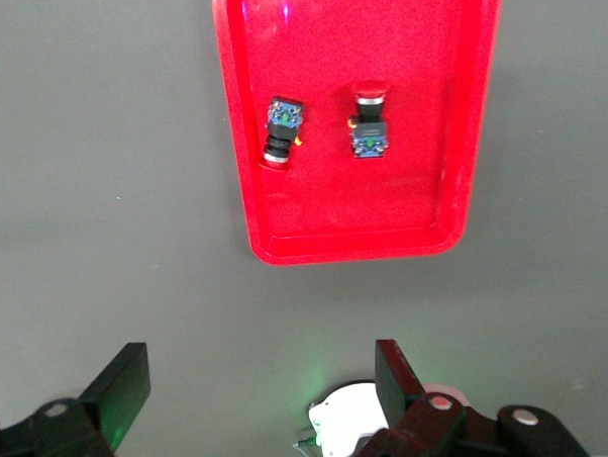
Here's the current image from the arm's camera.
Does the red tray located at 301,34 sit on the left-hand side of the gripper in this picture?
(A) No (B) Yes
(A)
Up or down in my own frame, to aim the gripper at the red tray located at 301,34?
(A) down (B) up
(B)
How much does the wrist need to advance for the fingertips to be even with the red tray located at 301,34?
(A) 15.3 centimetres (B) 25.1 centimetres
(B)
